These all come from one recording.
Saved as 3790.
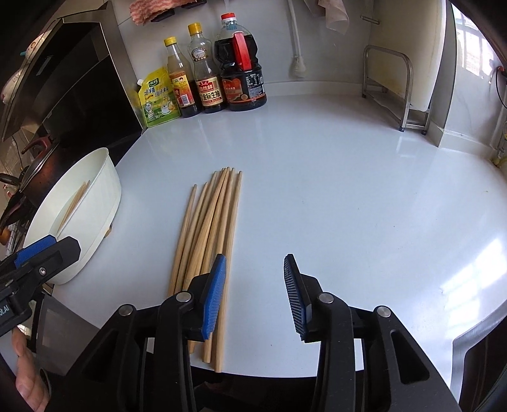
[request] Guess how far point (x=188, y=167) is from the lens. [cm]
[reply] 30.2 centimetres
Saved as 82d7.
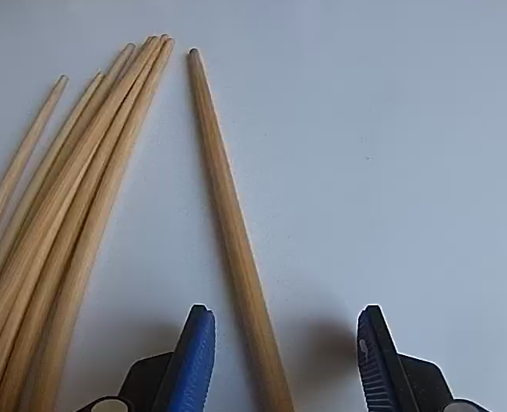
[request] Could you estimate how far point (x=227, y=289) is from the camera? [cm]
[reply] 14.3 centimetres
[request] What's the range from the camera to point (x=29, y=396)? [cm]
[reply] 12.6 centimetres
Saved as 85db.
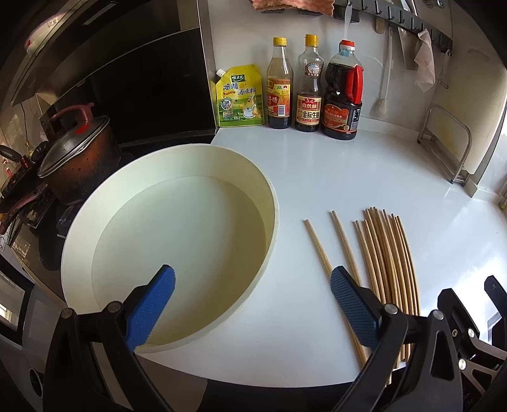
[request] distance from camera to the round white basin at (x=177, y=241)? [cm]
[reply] 23.5 centimetres
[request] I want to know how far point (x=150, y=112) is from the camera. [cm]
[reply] 44.1 centimetres
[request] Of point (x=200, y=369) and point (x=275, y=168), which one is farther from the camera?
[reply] point (x=275, y=168)
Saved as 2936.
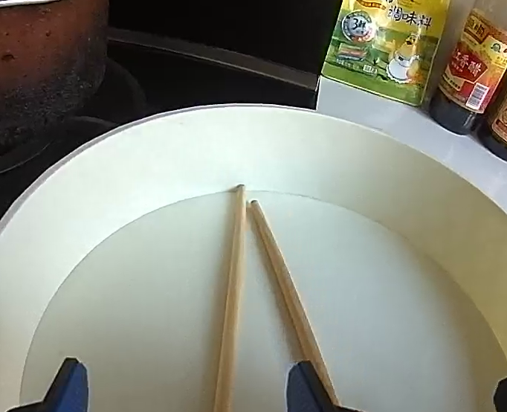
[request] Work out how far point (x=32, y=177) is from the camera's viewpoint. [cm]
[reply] 24.2 centimetres
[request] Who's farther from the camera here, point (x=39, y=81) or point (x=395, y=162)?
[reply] point (x=395, y=162)
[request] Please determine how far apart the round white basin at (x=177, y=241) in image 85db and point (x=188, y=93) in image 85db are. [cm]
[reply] 38.2 centimetres
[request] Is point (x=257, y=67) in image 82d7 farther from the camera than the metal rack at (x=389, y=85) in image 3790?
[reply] no
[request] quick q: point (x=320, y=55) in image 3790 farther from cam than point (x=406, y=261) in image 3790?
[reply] yes
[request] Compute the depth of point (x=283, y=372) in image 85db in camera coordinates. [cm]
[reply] 14.7 centimetres
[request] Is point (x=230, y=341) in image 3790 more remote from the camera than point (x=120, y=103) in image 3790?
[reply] no
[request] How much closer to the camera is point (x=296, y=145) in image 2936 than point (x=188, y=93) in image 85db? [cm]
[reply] 13.3 centimetres
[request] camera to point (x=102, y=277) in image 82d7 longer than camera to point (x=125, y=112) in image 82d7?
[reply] no
